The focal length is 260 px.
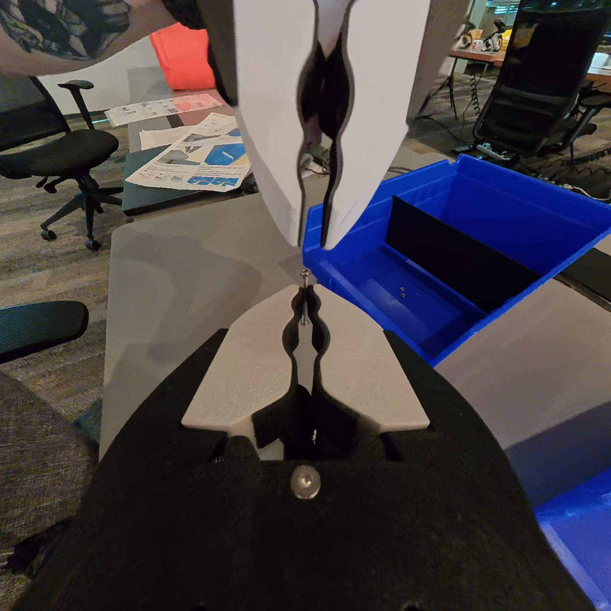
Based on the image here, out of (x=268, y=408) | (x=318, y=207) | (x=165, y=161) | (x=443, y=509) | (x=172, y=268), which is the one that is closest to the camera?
(x=443, y=509)

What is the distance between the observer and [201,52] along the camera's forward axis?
127.0 cm

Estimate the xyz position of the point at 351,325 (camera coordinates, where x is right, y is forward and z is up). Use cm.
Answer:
(1.8, 9.9, -0.8)

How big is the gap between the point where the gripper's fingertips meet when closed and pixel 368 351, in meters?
0.067

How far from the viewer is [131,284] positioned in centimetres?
37.1

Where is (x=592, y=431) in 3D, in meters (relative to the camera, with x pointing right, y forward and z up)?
(0.260, 0.233, -0.114)

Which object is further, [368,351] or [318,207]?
[318,207]

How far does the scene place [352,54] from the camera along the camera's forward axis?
0.088 metres

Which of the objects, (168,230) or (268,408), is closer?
(268,408)

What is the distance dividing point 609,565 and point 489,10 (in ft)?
23.571

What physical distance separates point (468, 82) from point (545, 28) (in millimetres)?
4259

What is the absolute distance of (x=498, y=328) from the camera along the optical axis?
1.006 ft

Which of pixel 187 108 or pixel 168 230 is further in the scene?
pixel 187 108

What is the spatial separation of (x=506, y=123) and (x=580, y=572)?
7.355ft

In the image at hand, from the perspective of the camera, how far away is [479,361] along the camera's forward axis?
0.922 feet

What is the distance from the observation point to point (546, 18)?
4.111 feet

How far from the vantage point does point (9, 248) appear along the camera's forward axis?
1.652 meters

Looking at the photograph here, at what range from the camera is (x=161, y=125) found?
0.968 meters

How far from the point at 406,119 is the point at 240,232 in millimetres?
387

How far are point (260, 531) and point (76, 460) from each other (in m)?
0.294

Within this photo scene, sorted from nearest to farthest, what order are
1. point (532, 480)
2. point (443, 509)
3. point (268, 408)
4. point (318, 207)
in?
point (443, 509)
point (268, 408)
point (532, 480)
point (318, 207)

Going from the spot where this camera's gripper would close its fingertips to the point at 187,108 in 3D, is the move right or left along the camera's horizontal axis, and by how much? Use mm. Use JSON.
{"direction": "left", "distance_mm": 514}

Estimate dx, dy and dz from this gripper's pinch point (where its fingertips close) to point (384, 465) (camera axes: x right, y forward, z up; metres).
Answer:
(0.017, -0.092, -0.041)

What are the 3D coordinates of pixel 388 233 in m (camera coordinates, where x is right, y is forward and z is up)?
(0.127, 0.394, 0.111)

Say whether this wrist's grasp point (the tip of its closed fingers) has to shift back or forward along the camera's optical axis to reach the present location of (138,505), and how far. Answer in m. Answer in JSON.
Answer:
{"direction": "back", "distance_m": 0.098}

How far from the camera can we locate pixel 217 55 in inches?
3.37

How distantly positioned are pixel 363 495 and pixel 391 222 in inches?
15.16
